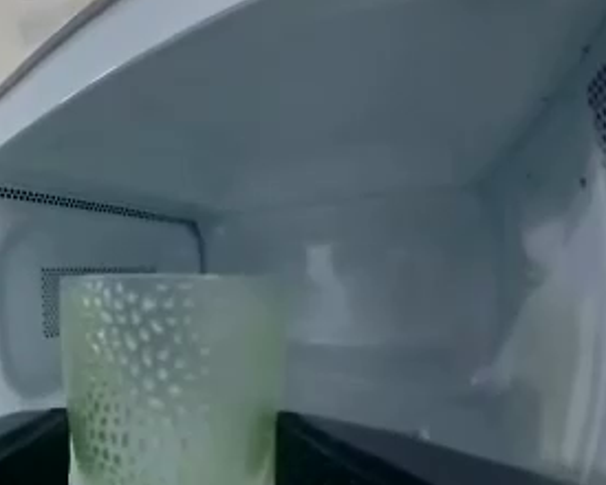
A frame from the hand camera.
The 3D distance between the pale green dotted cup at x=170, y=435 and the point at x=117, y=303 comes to three centimetres.
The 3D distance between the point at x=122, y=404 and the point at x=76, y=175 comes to sixteen centimetres.
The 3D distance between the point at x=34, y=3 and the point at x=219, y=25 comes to three hundred ninety-nine centimetres.
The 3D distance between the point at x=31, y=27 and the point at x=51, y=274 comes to four hundred twenty-two centimetres.
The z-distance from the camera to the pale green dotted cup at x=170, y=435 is six centimetres.
